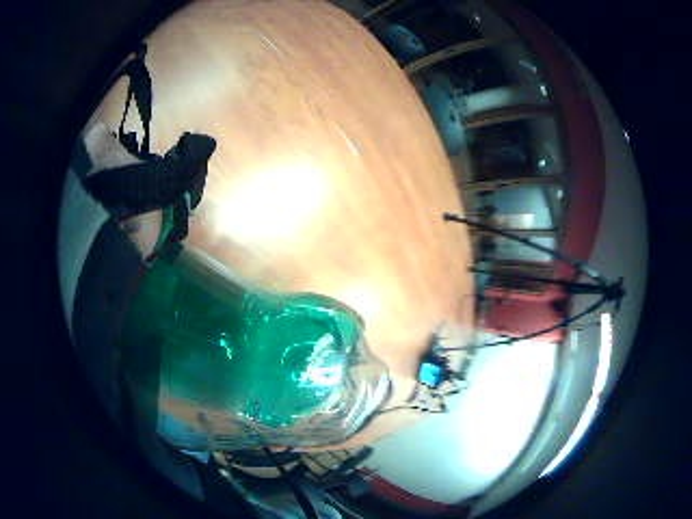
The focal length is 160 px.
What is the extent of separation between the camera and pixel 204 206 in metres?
0.184
